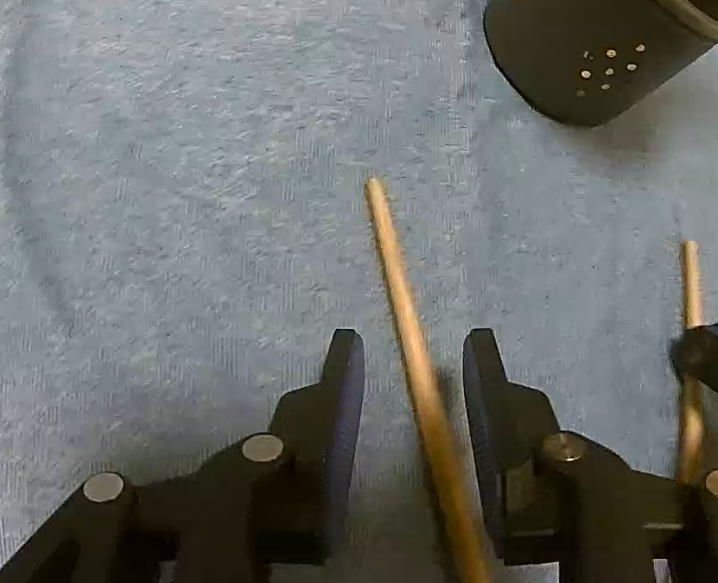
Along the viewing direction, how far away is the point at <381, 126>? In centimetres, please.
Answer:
Somewhere near 16.3 cm.
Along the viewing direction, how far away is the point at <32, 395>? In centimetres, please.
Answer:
Somewhere near 11.6 cm.
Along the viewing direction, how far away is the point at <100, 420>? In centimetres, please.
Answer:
Somewhere near 12.1 cm.
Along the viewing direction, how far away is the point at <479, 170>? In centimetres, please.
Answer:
Somewhere near 17.0 cm.
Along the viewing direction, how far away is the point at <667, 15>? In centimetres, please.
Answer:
Somewhere near 12.2 cm.
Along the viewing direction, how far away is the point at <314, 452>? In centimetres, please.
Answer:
Somewhere near 8.8 cm.
